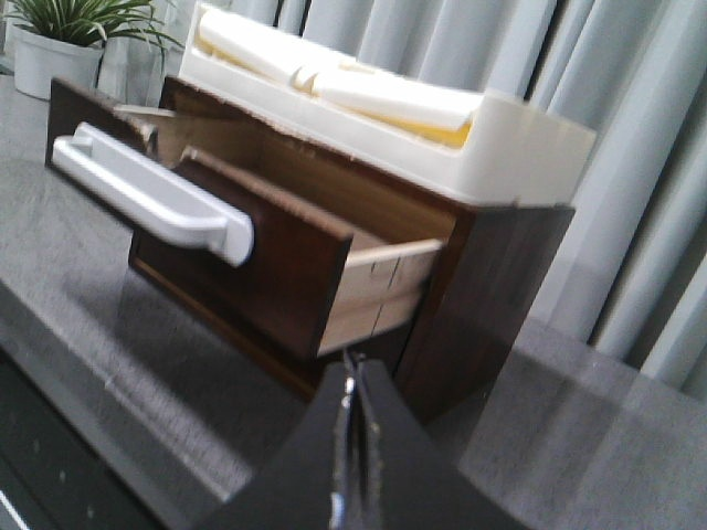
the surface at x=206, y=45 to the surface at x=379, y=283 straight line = 12 inches.
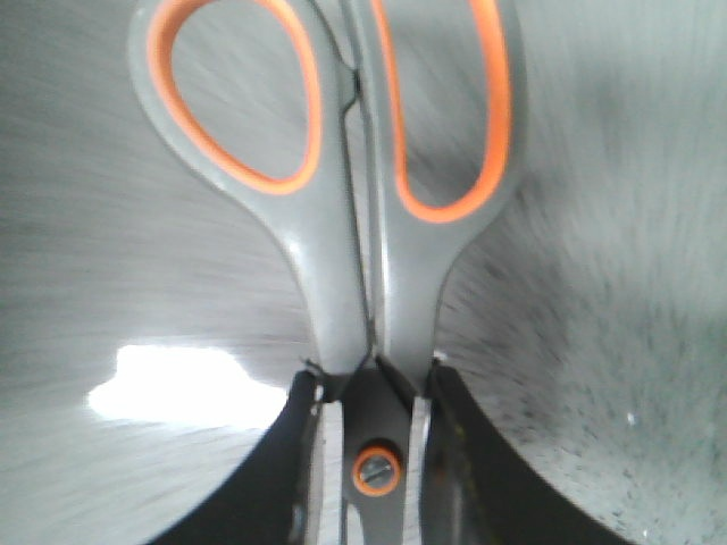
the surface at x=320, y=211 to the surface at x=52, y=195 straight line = 6 inches.
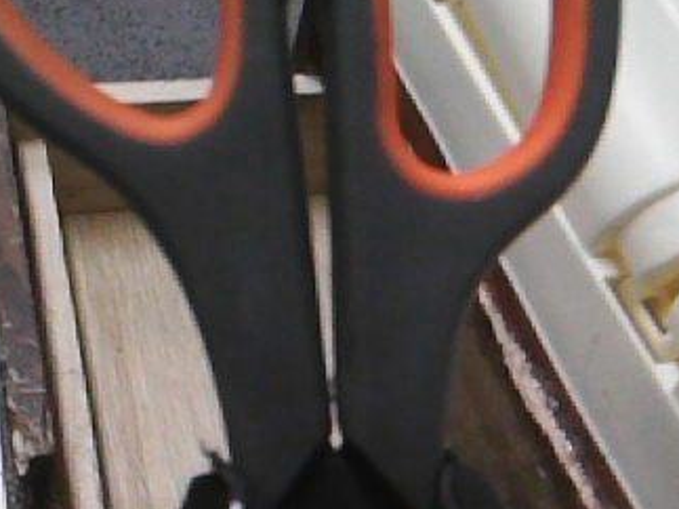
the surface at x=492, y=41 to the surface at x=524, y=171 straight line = 5 inches.
